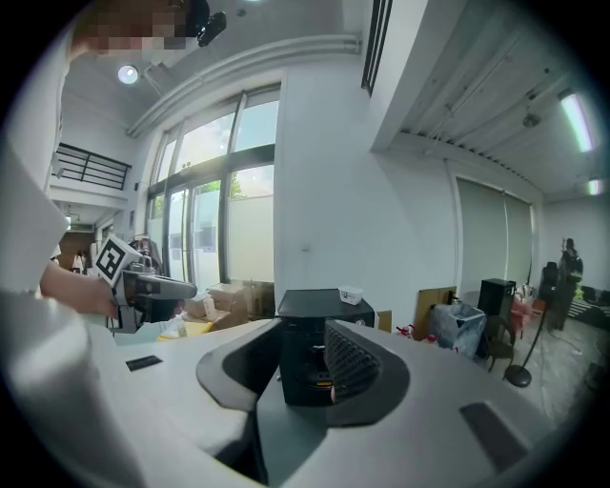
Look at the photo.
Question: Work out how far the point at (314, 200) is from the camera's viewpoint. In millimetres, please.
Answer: 1591

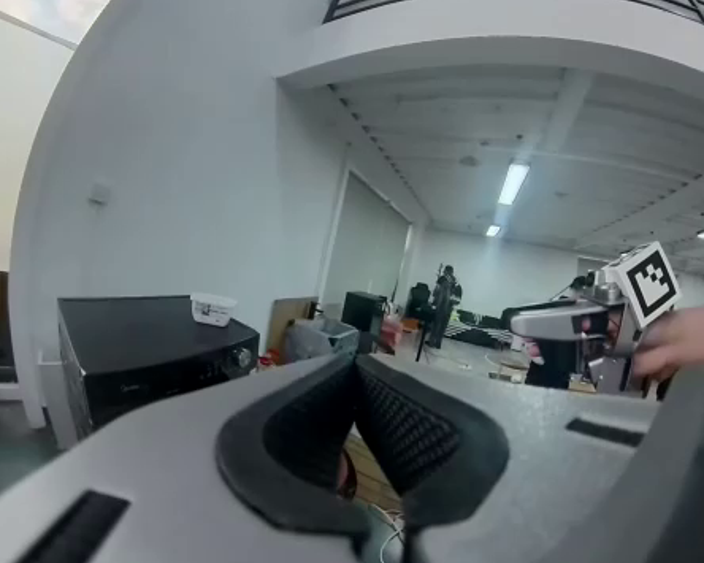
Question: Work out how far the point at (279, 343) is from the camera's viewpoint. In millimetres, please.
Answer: 2207

